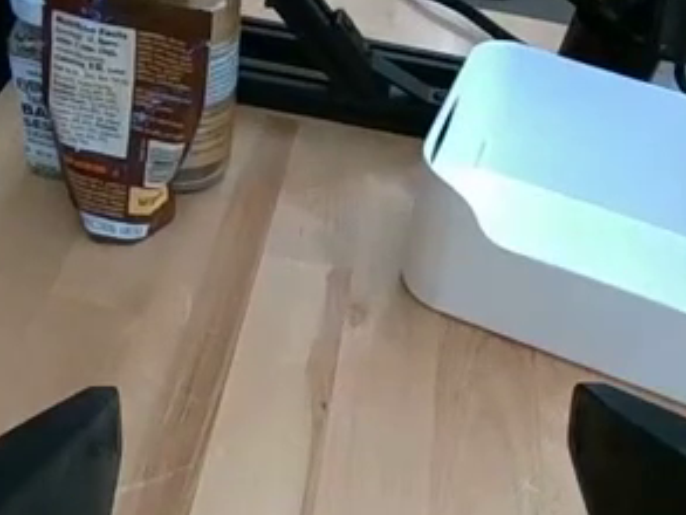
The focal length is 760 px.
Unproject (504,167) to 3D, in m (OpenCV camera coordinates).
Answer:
(0.093, -0.052, 0.458)

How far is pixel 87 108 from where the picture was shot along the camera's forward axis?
0.35 metres

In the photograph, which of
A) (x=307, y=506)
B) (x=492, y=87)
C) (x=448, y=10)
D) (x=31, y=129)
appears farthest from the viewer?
(x=448, y=10)

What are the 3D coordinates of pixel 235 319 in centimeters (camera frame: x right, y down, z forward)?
(-5.2, 3.0, 35.7)

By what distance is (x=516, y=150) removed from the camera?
1.478ft

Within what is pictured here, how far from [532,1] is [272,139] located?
229.8 cm

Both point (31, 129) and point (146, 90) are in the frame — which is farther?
point (31, 129)

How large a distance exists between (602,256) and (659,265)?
31 mm

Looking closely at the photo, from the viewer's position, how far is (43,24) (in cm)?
33.1

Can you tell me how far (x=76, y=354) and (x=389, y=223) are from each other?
0.602ft

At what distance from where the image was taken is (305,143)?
0.46 m

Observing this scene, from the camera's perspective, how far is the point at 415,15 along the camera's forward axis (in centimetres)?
59.3

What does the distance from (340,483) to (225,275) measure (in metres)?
0.12

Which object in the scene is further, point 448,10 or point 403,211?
point 448,10

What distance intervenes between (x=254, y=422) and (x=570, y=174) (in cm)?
24.3

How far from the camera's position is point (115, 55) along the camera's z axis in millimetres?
332

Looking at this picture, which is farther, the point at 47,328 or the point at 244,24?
the point at 244,24

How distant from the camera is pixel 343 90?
18.38 inches

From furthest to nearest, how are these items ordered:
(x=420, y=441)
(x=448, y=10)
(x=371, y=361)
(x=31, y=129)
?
(x=448, y=10)
(x=31, y=129)
(x=371, y=361)
(x=420, y=441)

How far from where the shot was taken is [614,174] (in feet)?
1.45

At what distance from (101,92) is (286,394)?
161mm

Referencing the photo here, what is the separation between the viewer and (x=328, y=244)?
1.326 feet

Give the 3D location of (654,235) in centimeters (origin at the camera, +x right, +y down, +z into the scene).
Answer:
(17.4, -1.2, 44.7)
